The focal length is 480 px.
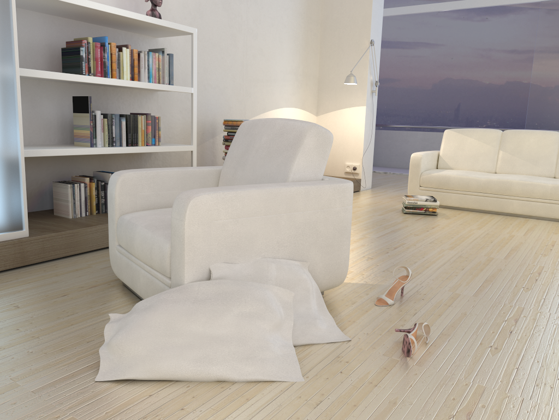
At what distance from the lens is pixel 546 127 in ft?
24.0

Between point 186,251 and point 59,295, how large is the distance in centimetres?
91

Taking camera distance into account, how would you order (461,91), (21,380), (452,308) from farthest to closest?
(461,91), (452,308), (21,380)

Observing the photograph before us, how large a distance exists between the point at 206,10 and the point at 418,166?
8.92 ft

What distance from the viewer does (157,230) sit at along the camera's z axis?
203 cm

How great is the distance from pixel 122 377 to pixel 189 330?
253 mm

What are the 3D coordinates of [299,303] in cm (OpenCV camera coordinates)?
(8, 38, 199)

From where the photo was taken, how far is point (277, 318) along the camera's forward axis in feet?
5.68

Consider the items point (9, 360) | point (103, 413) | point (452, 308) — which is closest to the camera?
point (103, 413)

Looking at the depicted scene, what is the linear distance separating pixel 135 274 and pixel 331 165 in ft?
15.1

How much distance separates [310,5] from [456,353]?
5258 millimetres

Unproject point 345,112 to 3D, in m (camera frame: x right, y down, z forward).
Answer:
(0.86, -1.27, 6.30)

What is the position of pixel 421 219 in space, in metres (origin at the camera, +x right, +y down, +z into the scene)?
(1.33, 0.09, 4.51)

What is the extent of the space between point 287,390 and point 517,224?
11.9ft

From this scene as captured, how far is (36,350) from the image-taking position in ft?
5.73

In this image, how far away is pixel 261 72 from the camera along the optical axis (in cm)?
541

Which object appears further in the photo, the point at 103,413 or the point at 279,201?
the point at 279,201

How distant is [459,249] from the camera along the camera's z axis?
3444 millimetres

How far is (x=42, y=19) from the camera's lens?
3.30 metres

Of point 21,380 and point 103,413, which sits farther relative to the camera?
point 21,380

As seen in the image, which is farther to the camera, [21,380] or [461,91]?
[461,91]

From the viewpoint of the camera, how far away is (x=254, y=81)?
532 centimetres

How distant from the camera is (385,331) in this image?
6.60 feet
